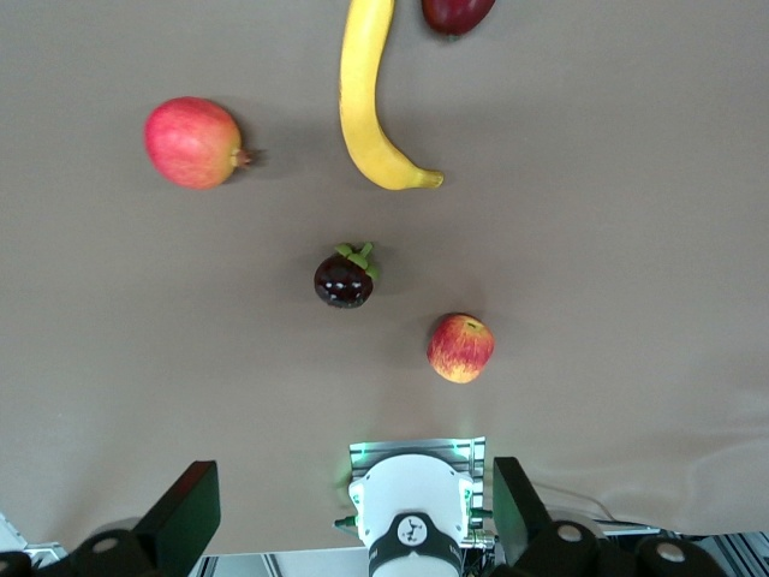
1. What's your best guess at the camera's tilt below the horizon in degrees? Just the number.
59
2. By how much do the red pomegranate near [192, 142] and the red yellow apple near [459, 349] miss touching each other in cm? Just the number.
25.9
